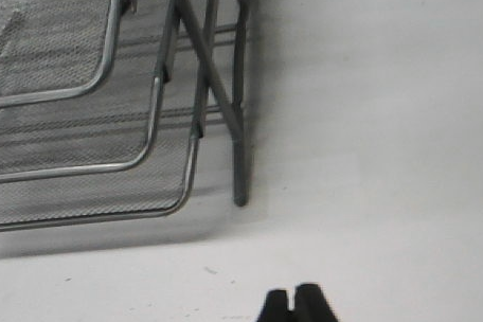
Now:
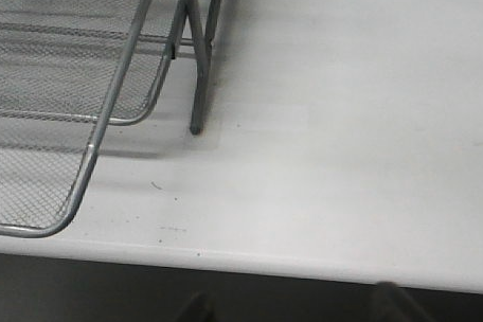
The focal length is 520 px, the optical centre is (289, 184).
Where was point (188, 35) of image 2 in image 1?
[213, 103]
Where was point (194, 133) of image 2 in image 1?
[240, 205]
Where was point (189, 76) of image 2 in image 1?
[224, 144]
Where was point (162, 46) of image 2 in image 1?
[189, 118]
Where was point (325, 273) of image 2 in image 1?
out of view
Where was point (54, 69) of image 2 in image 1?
[91, 163]
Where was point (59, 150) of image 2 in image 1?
[107, 248]
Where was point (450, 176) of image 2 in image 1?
out of view
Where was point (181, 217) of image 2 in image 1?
[241, 302]
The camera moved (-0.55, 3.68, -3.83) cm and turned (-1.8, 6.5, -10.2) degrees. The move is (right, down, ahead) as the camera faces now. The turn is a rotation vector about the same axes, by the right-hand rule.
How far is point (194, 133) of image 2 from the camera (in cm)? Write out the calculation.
Match in image 1: (240, 205)
Lens distortion: small
Without the rotation = (240, 205) rotated by (1.8, -6.5, 10.2) degrees = (178, 174)
Parallax in y = 174 - 133 = 41 px
Pixels from centre = 174 - 184 = -10 px
Depth = (focal length · move down - pixels from centre · move ahead) / parallax = (520 · 3.68 - (-10) · (-3.83)) / 41 = (1913.6 - 38.3) / 41 = 1875.3 / 41 = 45.7 cm
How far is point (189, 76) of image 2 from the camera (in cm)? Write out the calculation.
Match in image 1: (224, 144)
Lens distortion: small
Without the rotation = (224, 144) rotated by (1.8, -6.5, 10.2) degrees = (173, 110)
Parallax in y = 110 - 76 = 34 px
Pixels from centre = 110 - 184 = -74 px
Depth = (focal length · move down - pixels from centre · move ahead) / parallax = (520 · 3.68 - (-74) · (-3.83)) / 34 = (1913.6 - 283.42) / 34 = 1630.18 / 34 = 47.9 cm
